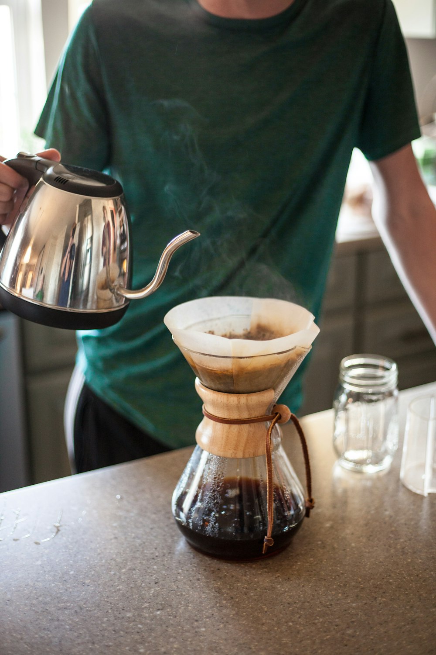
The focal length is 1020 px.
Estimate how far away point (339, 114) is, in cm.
130.7
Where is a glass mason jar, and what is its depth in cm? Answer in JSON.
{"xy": [366, 413], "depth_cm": 116.1}
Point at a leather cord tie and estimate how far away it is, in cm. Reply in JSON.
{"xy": [274, 419], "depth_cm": 95.9}
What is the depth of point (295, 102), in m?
1.29
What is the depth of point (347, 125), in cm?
132.2
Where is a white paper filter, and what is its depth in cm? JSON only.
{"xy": [238, 322], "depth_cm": 102.1}
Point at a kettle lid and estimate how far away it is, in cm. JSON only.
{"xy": [82, 181], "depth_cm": 97.0}
